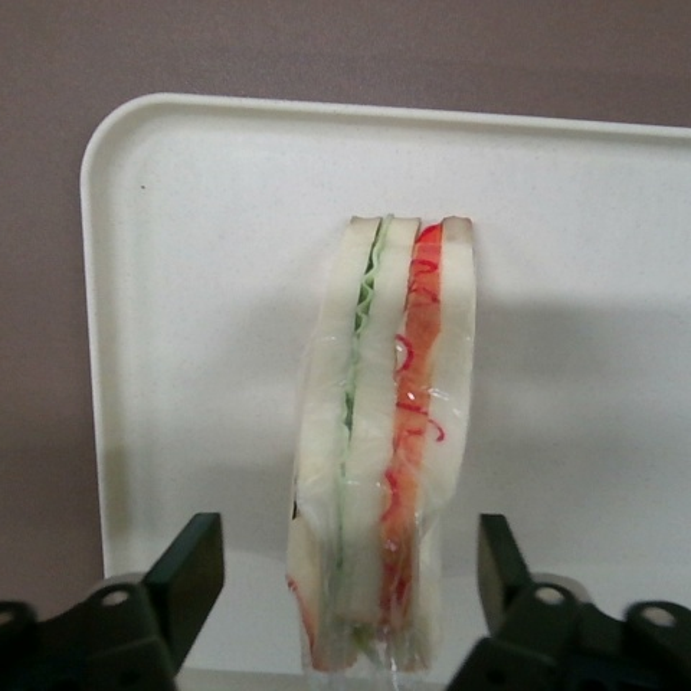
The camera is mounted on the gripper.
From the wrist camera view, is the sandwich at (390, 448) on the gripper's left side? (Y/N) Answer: N
